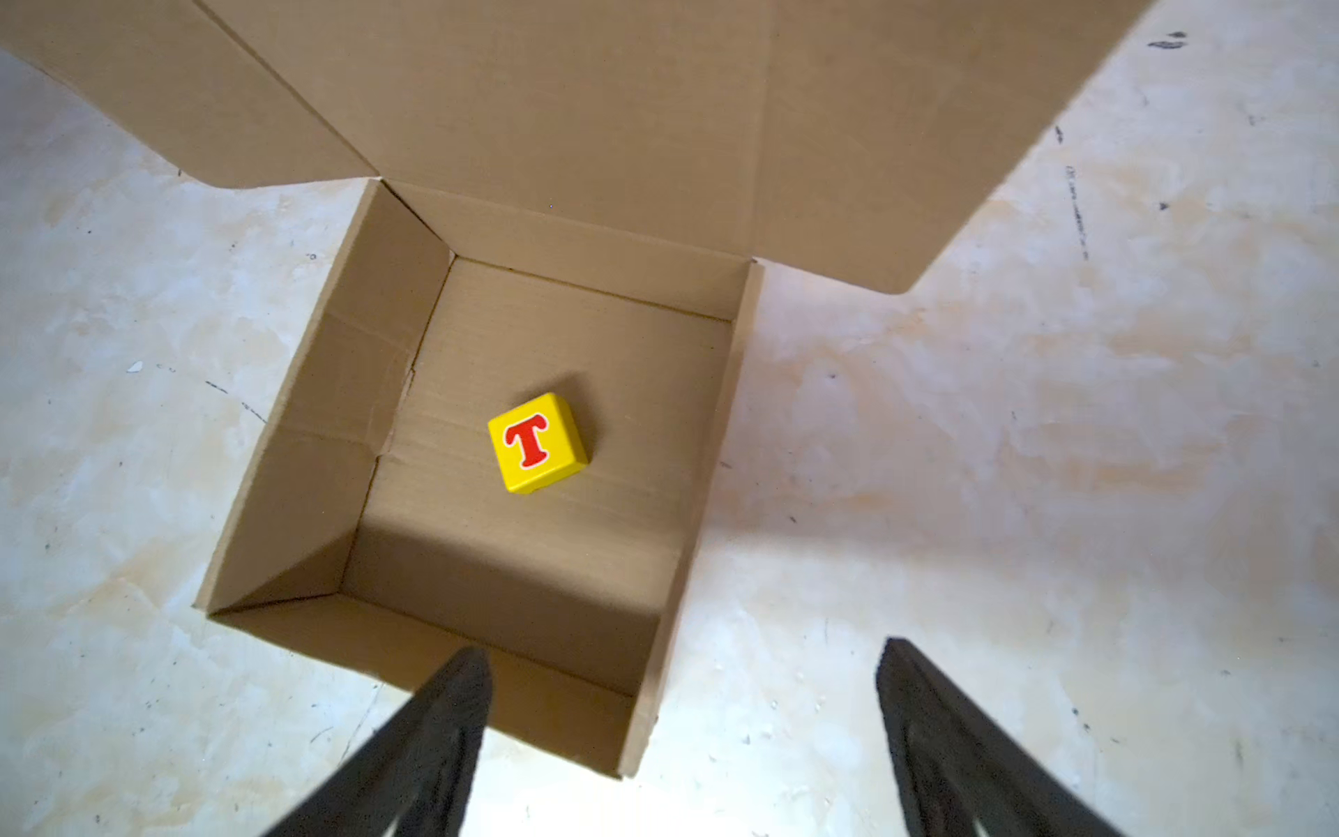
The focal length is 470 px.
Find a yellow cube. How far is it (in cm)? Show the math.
Position in the image: (537, 443)
Edge pixels: (522, 405), (550, 484)
Size in the image = √((550 - 522)² + (484 - 405)²) = 84 px
Actual size ≈ 3.1 cm
Depth = focal length · actual size / size in the image = 470 · 3.1 / 84 = 17.3 cm
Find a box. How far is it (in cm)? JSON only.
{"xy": [593, 149], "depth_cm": 12.6}
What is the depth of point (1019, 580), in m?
0.178
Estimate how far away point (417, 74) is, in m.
0.116
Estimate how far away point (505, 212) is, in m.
0.175
